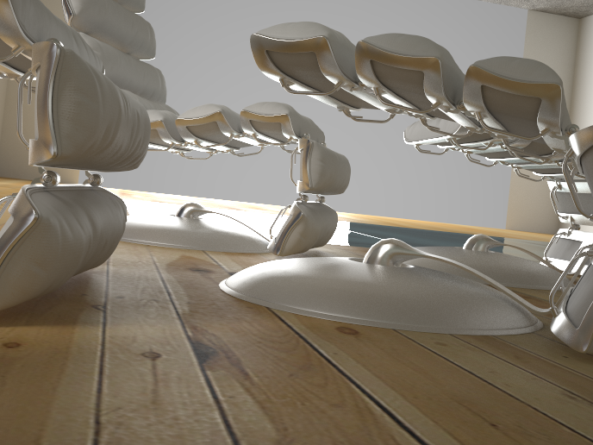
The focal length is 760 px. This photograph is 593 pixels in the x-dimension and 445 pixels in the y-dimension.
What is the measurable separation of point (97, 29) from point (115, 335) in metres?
1.45

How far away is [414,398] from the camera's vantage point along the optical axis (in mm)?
698

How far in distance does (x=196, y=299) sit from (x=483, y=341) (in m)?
0.41

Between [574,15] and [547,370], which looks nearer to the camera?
[547,370]

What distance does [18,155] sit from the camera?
7172 millimetres

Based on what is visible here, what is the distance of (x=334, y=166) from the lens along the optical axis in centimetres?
193

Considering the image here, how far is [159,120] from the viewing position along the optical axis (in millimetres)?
1885

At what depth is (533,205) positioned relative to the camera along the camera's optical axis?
849cm

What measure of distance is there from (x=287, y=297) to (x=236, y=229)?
0.98 m

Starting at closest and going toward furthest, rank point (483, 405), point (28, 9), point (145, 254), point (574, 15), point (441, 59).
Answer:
point (483, 405) → point (28, 9) → point (441, 59) → point (145, 254) → point (574, 15)

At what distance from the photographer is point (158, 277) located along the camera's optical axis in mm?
1326

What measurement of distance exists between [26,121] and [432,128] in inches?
252

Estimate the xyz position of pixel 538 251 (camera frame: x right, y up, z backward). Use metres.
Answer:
(1.23, -0.15, -3.91)

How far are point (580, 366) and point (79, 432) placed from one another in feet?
2.13

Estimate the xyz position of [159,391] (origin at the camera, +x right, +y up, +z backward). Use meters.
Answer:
(-0.11, -0.14, -0.63)

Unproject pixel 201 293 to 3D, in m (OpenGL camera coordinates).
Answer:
(-0.15, -0.11, -1.19)

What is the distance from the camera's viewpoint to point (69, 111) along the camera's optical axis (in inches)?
31.3

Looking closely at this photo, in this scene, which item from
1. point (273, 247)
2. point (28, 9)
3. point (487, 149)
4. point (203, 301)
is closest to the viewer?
point (28, 9)

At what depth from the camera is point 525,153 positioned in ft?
4.62

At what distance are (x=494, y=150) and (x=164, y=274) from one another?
1083mm

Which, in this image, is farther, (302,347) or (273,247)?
(273,247)

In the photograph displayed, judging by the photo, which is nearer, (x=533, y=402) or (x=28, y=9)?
(x=533, y=402)

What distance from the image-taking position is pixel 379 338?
98 centimetres
